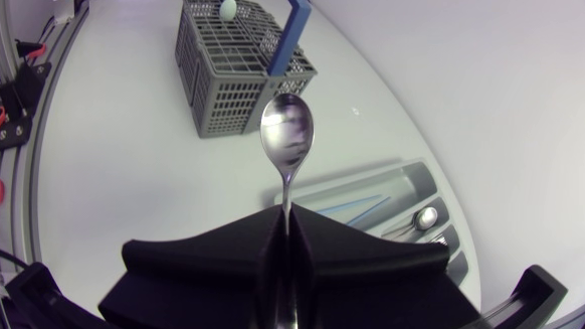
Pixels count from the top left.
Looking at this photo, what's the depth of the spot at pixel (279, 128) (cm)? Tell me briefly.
I'd say 11.4 cm.

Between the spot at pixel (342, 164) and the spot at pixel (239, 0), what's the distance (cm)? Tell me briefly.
Roughly 35.4 cm in a straight line.

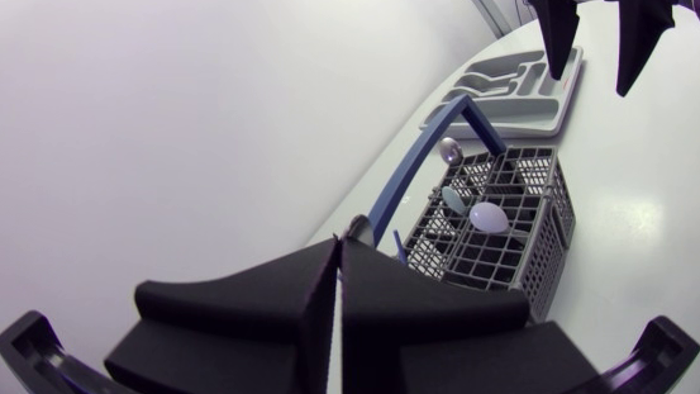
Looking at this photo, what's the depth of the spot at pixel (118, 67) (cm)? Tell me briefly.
I'd say 52.0 cm.

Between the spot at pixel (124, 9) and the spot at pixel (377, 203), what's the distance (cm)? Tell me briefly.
Roughly 88.4 cm in a straight line.

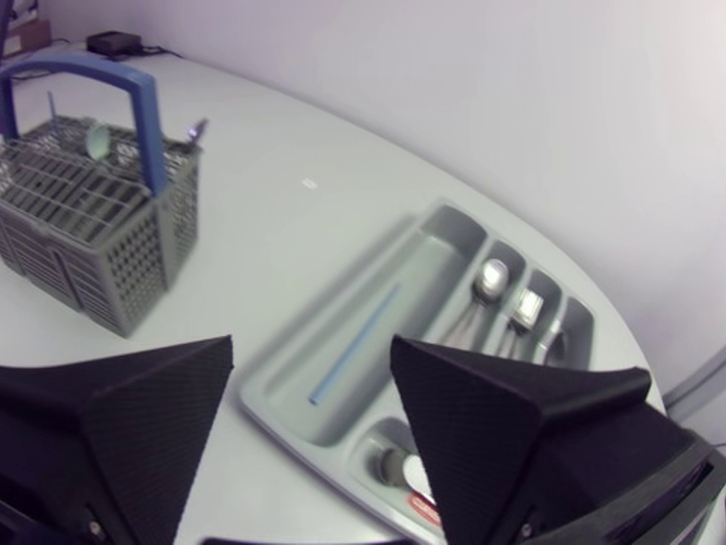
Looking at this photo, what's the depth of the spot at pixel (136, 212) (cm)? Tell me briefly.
I'd say 19.8 cm.

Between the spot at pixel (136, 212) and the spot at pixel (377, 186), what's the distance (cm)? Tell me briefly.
Roughly 38.3 cm in a straight line.

